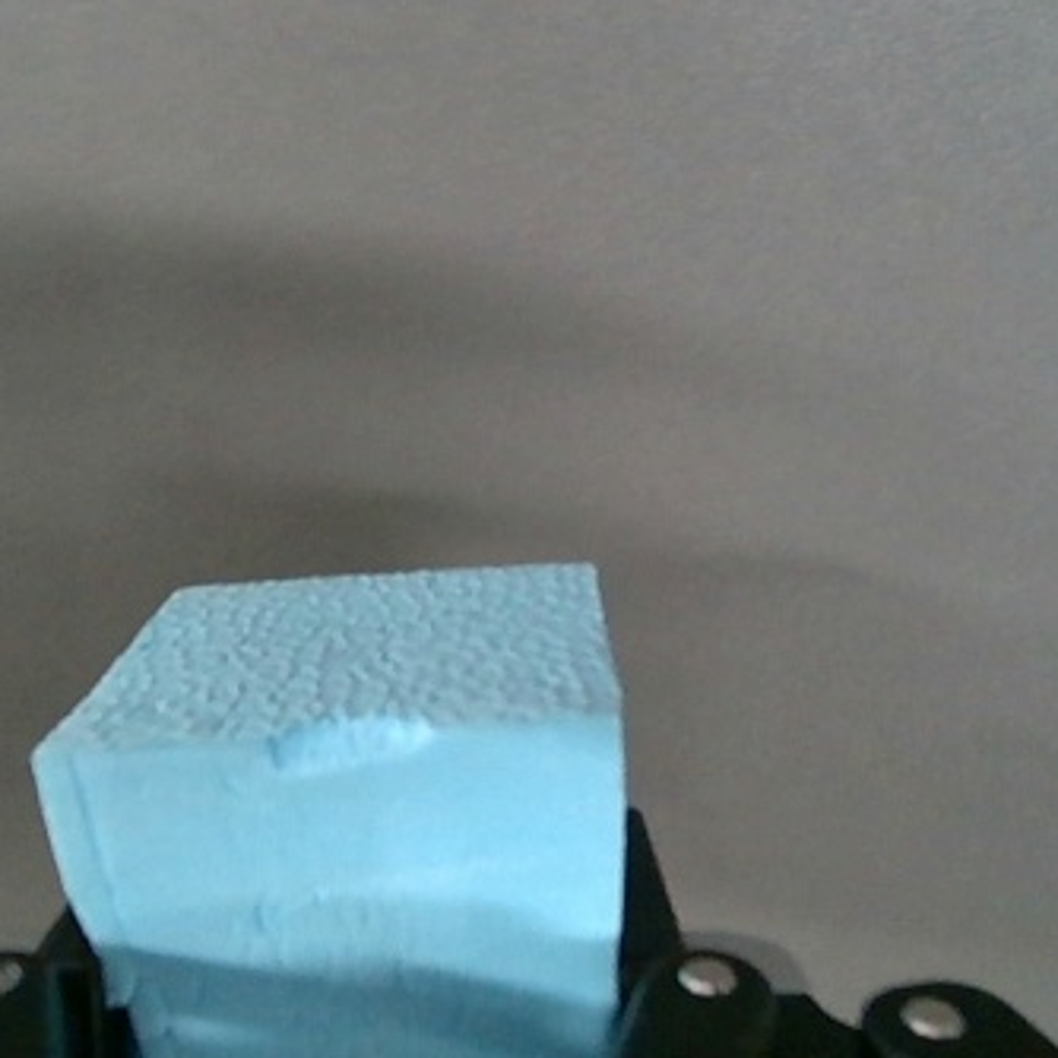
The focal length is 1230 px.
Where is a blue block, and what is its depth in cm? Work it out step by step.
Pixel: (337, 799)
Endpoints: (73, 906), (618, 884)
Span in the image = √((618 − 73)² + (906 − 884)²) = 545 px
Real span ≈ 5.2 cm
Distance = focal length × real span ÷ span in the image = 1230 × 5.2 ÷ 545 = 11.7 cm
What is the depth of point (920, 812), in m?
0.24
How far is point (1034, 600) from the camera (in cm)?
23.0
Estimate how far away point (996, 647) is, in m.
0.23
